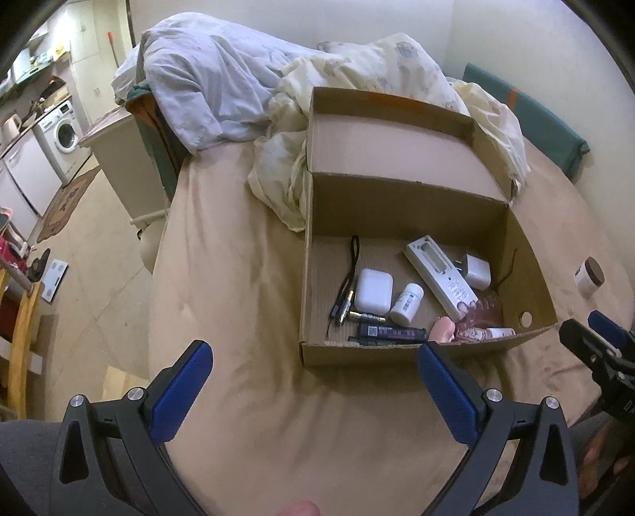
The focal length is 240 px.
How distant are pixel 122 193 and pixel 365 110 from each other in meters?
0.888

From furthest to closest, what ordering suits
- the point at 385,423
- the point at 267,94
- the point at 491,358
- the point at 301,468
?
the point at 267,94
the point at 491,358
the point at 385,423
the point at 301,468

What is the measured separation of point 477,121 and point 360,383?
0.613 meters

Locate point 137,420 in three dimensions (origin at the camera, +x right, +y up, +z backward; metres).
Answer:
(-0.054, -0.046, -0.049)

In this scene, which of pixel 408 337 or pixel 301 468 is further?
pixel 408 337

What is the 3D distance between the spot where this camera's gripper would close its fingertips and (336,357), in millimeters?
75

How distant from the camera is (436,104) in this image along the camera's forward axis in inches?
13.85

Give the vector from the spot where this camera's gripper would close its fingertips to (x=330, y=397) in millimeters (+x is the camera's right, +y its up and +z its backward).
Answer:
(15, -94, -93)

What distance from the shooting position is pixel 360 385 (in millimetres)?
231

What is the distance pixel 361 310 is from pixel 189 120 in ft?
1.466

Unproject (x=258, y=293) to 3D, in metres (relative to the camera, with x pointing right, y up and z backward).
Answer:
(-0.067, -0.029, -0.286)

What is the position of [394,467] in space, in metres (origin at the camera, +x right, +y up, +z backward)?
(0.081, -0.200, -0.178)

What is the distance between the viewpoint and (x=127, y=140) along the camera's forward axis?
513 mm

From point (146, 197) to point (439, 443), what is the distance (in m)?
1.041

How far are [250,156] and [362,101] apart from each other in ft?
0.829

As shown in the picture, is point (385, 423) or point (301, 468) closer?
point (301, 468)

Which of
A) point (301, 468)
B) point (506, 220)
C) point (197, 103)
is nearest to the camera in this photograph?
point (301, 468)

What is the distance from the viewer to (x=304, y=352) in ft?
0.584

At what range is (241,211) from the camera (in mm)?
359

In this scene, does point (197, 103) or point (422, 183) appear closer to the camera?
point (422, 183)

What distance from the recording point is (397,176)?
0.839ft

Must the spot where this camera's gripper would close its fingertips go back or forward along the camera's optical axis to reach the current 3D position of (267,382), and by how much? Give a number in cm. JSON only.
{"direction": "forward", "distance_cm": 9.9}

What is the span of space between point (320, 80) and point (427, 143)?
0.244m

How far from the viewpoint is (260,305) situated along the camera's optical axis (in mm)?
278

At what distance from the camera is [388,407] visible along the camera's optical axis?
216 mm

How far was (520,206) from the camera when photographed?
1.302 ft

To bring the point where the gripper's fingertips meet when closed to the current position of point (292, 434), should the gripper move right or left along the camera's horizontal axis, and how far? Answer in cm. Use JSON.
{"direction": "left", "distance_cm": 2.2}
